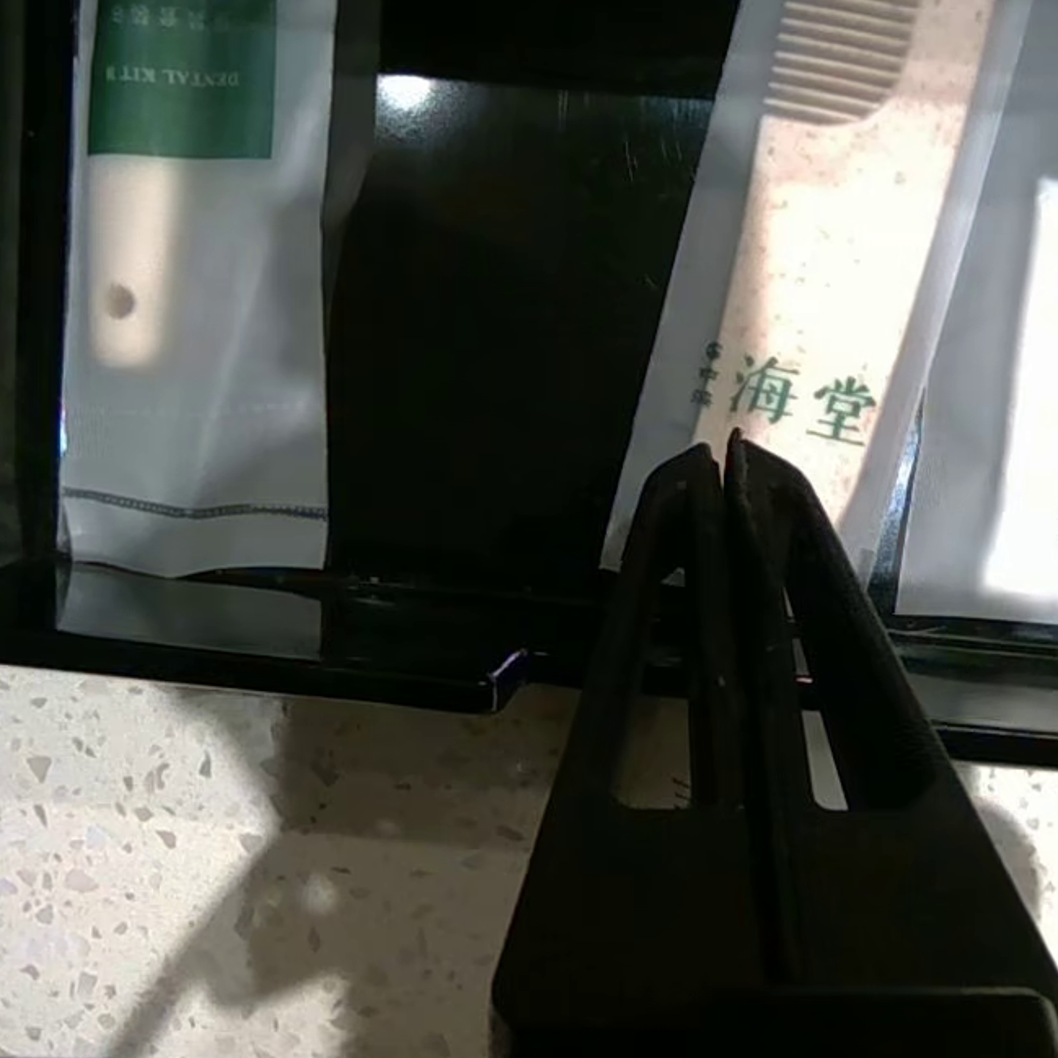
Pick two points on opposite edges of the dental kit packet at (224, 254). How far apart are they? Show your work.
Actual size ~ 3.7 cm
Opposite edges: (70, 251), (321, 257)
Size in the image = sqrt((321 - 70)**2 + (257 - 251)**2) = 251 px
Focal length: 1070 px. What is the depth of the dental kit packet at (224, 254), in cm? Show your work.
Depth = focal length * actual size / size in the image = 1070 * 3.7 / 251 = 15.8 cm
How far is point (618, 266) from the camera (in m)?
0.158
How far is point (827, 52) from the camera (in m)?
0.147
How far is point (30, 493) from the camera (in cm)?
15.9
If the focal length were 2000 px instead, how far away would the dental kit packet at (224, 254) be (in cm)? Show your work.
Depth = focal length * actual size / size in the image = 2000 * 3.7 / 251 = 29.5 cm
